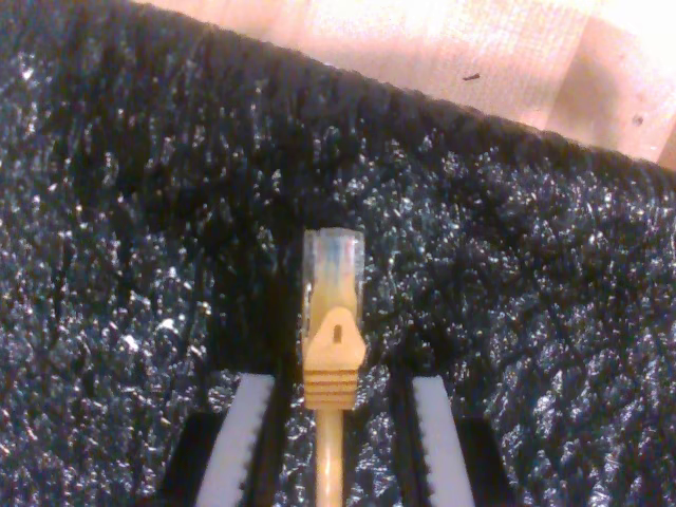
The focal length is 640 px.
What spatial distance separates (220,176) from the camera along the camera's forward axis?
124 mm

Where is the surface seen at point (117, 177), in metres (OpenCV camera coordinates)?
(-0.043, -0.014, 0.122)

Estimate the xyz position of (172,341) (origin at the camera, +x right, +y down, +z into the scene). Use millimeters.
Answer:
(-37, 19, 137)

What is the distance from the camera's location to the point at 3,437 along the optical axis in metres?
0.14

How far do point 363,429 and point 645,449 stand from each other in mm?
72

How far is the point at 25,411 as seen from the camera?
142 millimetres

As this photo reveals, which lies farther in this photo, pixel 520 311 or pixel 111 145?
pixel 520 311

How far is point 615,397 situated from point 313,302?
0.08 metres

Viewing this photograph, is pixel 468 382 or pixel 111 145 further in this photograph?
pixel 468 382

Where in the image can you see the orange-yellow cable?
(330, 364)

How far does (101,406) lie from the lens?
14.3 centimetres

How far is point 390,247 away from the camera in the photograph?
13.3cm

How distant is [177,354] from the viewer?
0.455ft

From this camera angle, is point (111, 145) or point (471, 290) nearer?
point (111, 145)

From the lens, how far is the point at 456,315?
14.1 cm

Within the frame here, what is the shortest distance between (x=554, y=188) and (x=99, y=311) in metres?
0.10

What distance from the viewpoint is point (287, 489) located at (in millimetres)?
158

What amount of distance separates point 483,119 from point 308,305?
0.05m
